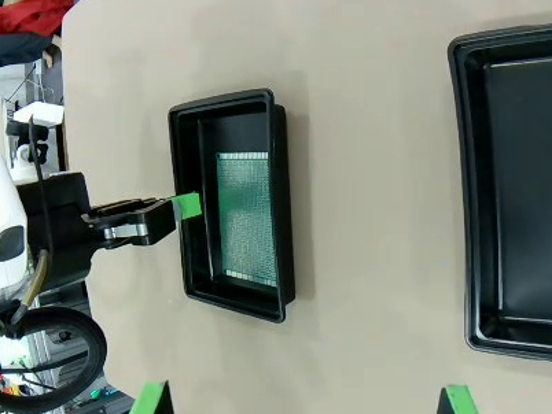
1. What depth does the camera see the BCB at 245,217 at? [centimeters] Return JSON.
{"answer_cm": 45.1}
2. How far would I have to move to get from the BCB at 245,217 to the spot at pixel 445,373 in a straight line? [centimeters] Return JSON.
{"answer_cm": 22.4}
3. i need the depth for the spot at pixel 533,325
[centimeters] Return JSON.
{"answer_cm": 27.1}
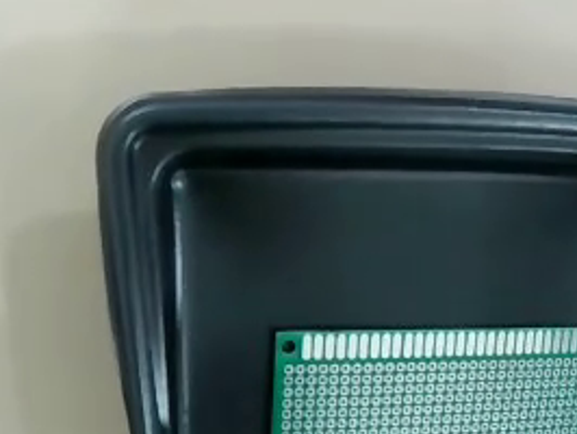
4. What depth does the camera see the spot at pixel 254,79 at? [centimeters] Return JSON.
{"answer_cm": 15.9}
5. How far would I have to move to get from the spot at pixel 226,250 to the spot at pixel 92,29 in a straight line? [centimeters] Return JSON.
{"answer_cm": 5.2}
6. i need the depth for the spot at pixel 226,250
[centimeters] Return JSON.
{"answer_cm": 15.7}
